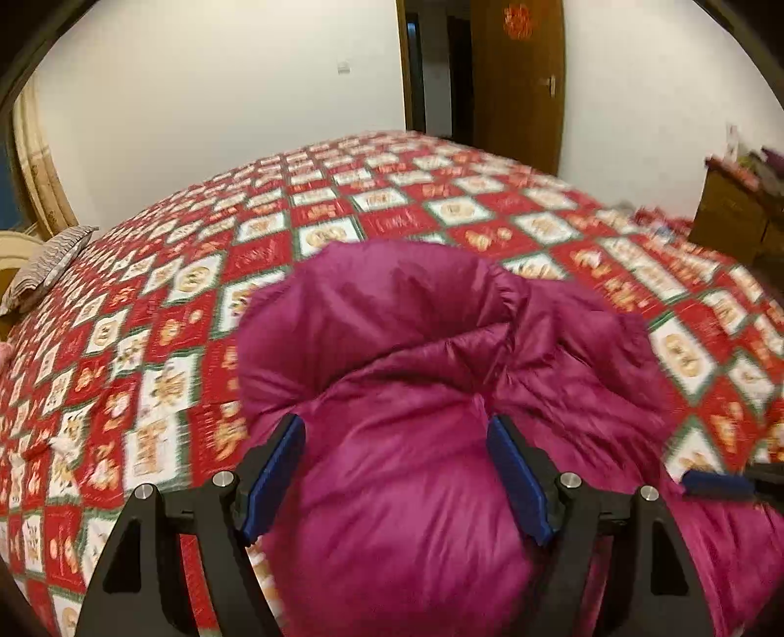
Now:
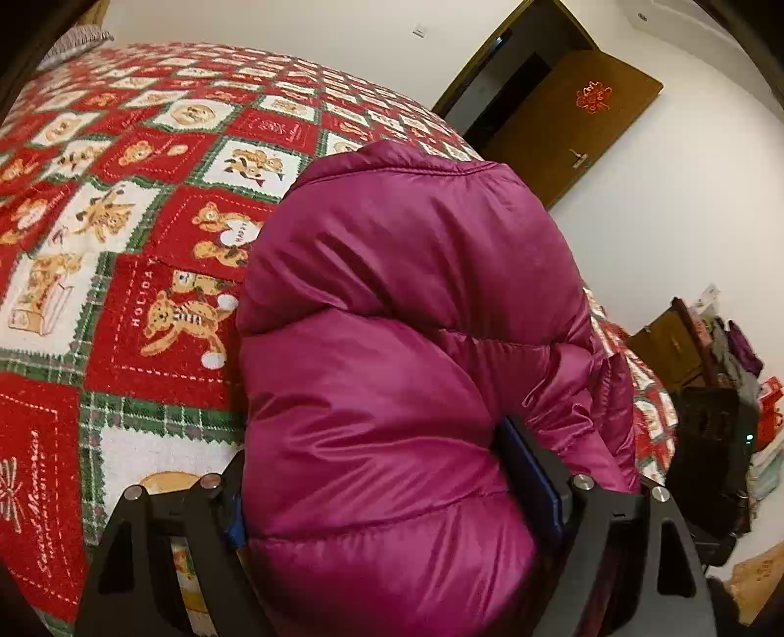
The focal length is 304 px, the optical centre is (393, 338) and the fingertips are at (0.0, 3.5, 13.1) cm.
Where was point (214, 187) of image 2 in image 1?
[229, 333]
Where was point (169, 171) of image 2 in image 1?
[196, 337]
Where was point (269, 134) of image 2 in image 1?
[253, 264]
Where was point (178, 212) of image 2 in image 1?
[211, 364]
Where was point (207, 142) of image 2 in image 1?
[212, 298]
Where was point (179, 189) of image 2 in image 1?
[207, 347]
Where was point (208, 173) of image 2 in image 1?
[221, 324]
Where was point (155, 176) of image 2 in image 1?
[188, 345]
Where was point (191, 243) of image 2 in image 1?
[225, 382]
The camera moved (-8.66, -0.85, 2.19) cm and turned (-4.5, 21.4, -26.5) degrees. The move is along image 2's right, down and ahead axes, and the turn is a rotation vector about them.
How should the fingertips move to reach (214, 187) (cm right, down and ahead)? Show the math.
In image 1: (229, 333)
Lens distortion: too large to triangulate
Depth by eye ≈ 14.5 cm
Right of the camera ≈ -10.9 cm
Down from the camera ≈ -9.2 cm
Offset = (right, down, depth) - fingertips = (-10.9, -9.2, 14.5) - (0.0, 3.5, 13.1) = (-10.9, -12.7, 1.4) cm
If I closed now, would that point be between the fingertips? no
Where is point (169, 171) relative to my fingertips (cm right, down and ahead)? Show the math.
In image 1: (196, 337)
Lens distortion: too large to triangulate
Depth by eye ≈ 13.2 cm
Right of the camera ≈ -14.3 cm
Down from the camera ≈ -10.6 cm
Offset = (right, down, depth) - fingertips = (-14.3, -10.6, 13.2) - (0.0, 3.5, 13.1) = (-14.3, -14.1, 0.1) cm
If I closed now, would that point be between the fingertips? no
